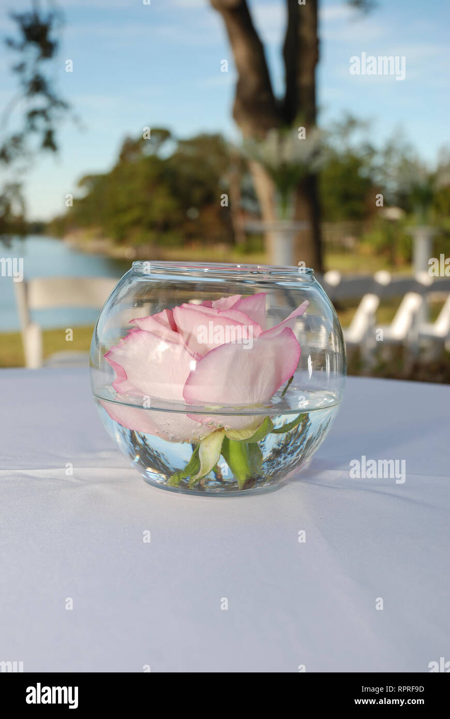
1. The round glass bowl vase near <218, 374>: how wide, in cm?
14.9cm.
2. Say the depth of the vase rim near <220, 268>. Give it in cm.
65.8cm.
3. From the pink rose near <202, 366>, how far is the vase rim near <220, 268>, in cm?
7.5cm.
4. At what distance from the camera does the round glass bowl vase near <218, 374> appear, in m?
0.613m.
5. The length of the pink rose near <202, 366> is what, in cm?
11.6cm.
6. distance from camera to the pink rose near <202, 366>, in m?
0.612m.
